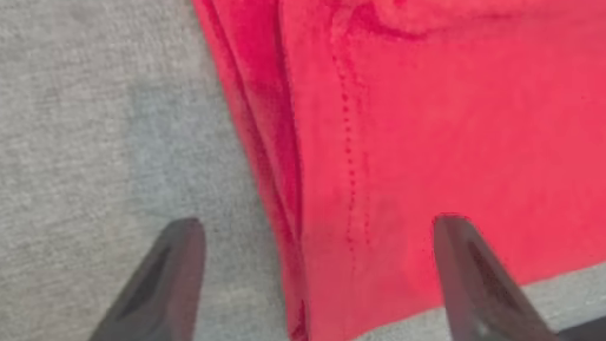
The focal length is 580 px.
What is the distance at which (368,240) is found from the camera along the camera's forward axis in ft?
0.47

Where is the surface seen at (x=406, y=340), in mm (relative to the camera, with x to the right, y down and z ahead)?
(30, 50, 171)

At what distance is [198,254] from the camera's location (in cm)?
10.1

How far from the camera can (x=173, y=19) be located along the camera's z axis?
0.413 ft

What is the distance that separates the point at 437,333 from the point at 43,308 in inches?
4.23

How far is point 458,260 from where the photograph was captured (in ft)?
0.30

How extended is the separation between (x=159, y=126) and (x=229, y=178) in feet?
0.07

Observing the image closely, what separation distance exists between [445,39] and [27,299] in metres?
0.11

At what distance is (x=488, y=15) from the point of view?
127 millimetres

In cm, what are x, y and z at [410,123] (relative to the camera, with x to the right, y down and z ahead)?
(2.5, -1.1, 13.6)

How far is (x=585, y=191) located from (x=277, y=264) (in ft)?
0.28

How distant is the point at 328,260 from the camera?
14.0 cm

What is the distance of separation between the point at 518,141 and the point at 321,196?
5.4 cm

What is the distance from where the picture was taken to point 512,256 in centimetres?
15.6

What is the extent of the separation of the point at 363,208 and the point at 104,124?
6.1 cm

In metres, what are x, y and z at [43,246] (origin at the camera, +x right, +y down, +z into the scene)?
(-0.058, 0.017, 0.134)

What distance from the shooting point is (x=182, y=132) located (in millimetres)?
132

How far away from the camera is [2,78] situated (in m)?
0.12
